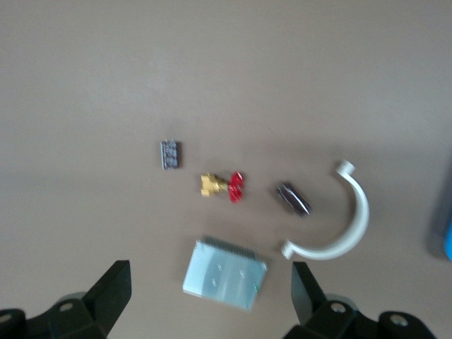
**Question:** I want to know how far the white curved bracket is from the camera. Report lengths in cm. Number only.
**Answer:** 48.1

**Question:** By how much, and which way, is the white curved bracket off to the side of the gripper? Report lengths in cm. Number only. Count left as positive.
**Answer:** -22.6

